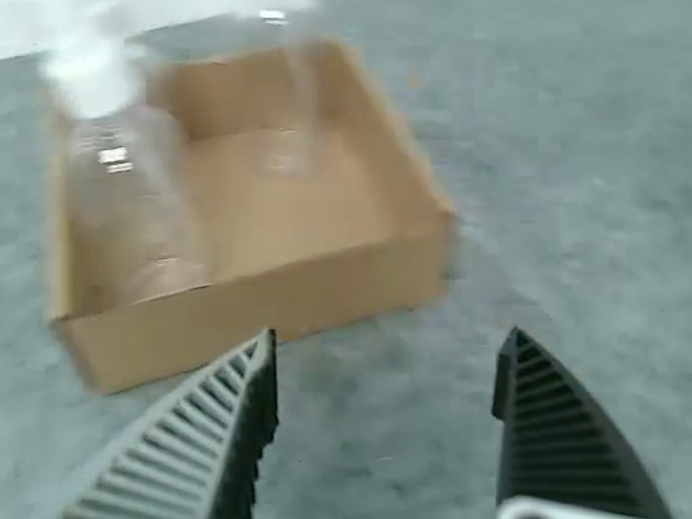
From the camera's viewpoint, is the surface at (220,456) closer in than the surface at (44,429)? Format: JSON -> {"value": true}
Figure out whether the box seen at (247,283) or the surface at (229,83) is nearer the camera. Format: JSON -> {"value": "box seen at (247,283)"}
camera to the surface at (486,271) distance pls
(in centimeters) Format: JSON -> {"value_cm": 26.8}
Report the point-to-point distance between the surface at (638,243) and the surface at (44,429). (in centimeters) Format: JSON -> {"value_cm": 26.1}
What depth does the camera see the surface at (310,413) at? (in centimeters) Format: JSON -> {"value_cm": 23.2}
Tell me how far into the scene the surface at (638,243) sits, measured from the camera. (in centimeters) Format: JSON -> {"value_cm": 27.2}
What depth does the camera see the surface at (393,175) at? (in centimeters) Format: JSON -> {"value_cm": 29.5}
